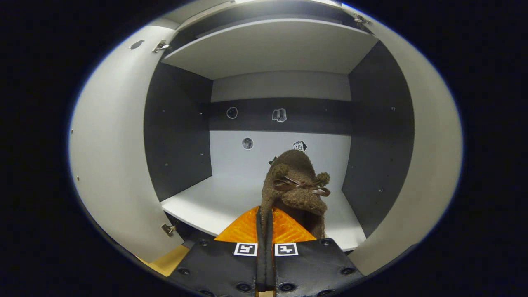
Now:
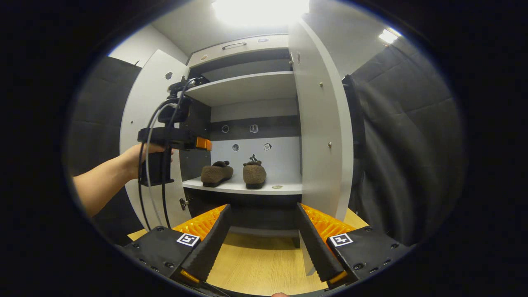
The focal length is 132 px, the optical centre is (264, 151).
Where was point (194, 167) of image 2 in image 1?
[181, 172]
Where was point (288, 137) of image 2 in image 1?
[334, 136]
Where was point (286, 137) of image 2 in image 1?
[331, 134]
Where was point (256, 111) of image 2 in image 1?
[285, 87]
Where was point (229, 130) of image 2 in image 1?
[239, 115]
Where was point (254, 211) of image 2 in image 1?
hidden
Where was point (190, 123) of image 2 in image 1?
[172, 106]
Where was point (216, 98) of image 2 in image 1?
[218, 65]
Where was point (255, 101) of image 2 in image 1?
[283, 72]
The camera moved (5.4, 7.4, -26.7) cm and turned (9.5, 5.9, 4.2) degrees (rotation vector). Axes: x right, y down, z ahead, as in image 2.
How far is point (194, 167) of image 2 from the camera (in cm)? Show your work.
Same point in image 1: (181, 172)
Lens distortion: too large to triangulate
Depth ≈ 56.3 cm
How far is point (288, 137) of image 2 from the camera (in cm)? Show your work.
Same point in image 1: (334, 136)
Lens distortion: too large to triangulate
Depth ≈ 65.9 cm
